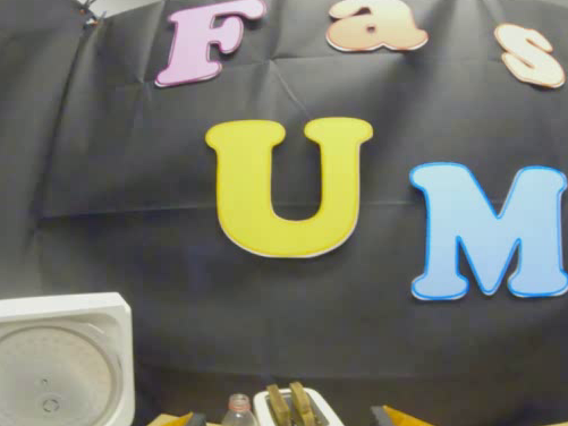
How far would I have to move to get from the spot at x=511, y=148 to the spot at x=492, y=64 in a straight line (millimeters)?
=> 274 millimeters
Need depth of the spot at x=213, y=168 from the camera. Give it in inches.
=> 32.0 inches
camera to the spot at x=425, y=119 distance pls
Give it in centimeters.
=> 76.6 centimeters
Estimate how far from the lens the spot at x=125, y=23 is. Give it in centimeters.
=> 94.2 centimeters
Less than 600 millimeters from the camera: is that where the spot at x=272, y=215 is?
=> No
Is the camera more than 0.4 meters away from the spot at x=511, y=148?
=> Yes
